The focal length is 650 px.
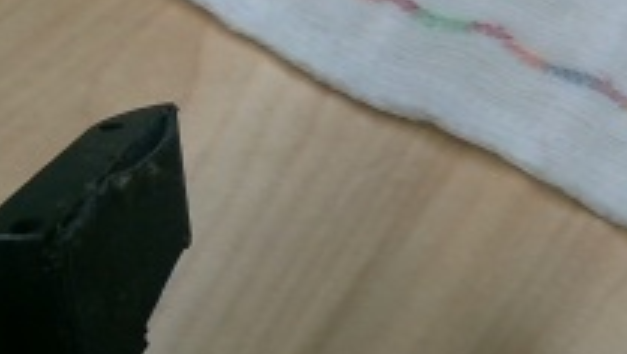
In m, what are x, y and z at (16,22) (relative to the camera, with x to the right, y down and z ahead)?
(-0.076, -0.040, 0.177)

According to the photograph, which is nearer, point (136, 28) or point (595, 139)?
point (595, 139)

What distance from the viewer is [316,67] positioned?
0.16m

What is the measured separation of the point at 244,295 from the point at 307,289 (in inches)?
0.52

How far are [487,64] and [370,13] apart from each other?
3.4cm

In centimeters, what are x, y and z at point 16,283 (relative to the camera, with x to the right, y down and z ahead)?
(-3.0, 1.1, 7.0)

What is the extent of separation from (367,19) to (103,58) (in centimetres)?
6.8

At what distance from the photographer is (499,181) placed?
14.7 centimetres

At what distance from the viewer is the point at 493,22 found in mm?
167

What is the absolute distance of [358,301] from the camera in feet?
0.45

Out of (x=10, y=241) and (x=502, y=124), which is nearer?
(x=10, y=241)

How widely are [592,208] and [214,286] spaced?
8.5cm

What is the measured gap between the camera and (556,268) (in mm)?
137

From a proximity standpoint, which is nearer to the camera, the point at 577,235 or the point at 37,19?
the point at 577,235

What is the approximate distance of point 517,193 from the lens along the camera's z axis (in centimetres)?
14.5

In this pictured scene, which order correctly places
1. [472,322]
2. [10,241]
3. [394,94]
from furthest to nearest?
[394,94] > [472,322] > [10,241]

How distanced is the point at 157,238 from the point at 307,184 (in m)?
0.06

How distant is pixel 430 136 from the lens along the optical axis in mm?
153

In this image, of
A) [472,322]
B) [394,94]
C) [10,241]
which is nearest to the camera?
[10,241]

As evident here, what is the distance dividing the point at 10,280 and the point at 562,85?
0.13m

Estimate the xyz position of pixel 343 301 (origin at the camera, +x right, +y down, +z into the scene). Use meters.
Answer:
(0.007, 0.026, 0.137)

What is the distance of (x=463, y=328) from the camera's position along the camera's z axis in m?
0.13

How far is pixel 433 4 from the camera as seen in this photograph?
17.0 centimetres
